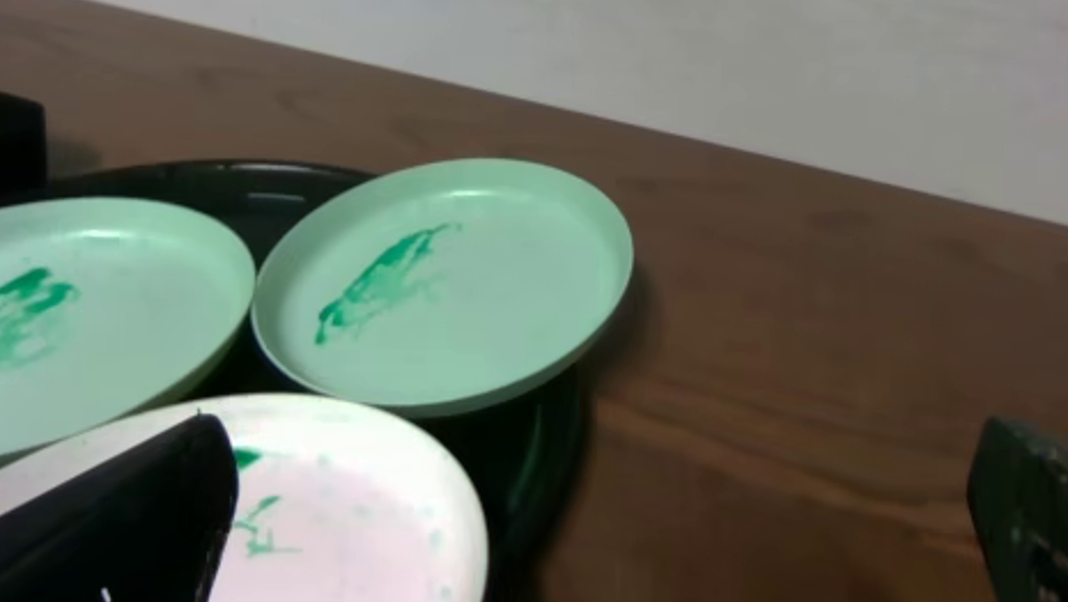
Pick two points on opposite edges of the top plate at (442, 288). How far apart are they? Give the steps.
Real size ≈ 17.9 cm
Opposite edges: (257, 335), (629, 242)
Size in the image = √((629 − 257)² + (335 − 242)²) = 383 px
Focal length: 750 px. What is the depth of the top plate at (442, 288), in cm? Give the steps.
Distance = focal length × real size ÷ size in the image = 750 × 17.9 ÷ 383 = 35.1 cm
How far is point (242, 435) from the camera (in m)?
0.287
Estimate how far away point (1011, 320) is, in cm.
43.9
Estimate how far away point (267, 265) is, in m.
0.366
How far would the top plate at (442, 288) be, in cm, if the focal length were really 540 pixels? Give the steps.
Distance = focal length × real size ÷ size in the image = 540 × 17.9 ÷ 383 = 25.2 cm
